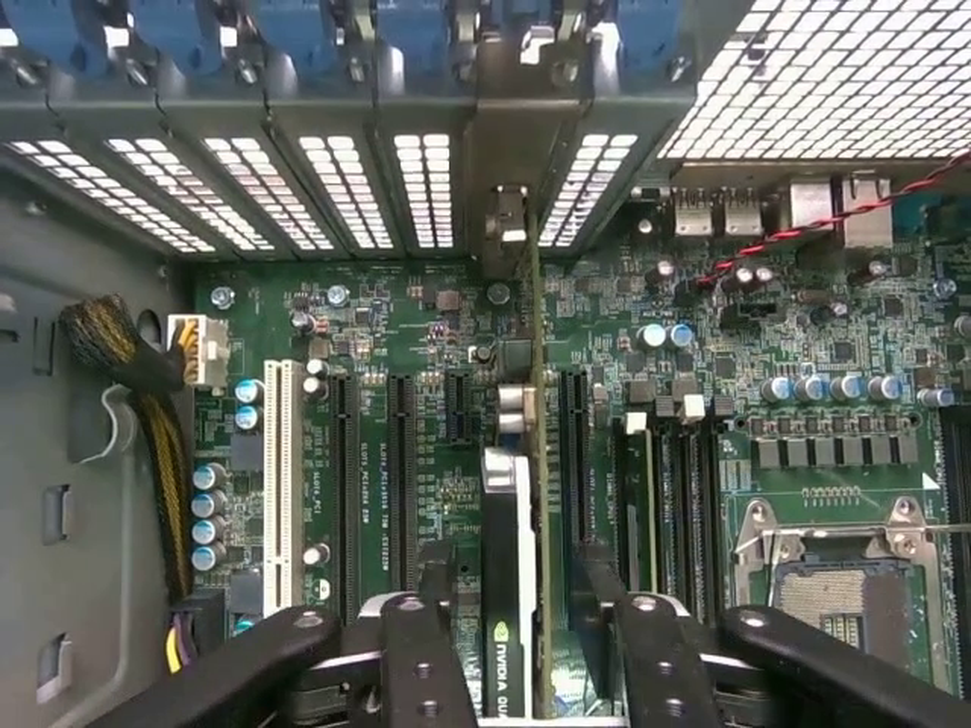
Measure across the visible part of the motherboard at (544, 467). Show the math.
Actual span ≈ 27.0 cm
Opposite edges: (201, 488), (944, 444)
Span in the image = √((944 − 201)² + (488 − 444)²) = 744 px
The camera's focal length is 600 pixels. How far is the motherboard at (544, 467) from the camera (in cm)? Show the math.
Depth = focal length × actual span / span in the image = 600 × 27.0 / 744 = 21.8 cm
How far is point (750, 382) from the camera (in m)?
0.22
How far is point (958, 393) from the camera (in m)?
0.22
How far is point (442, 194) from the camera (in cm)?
16.0
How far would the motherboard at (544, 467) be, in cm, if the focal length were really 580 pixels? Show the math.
Depth = focal length × actual span / span in the image = 580 × 27.0 / 744 = 21.0 cm
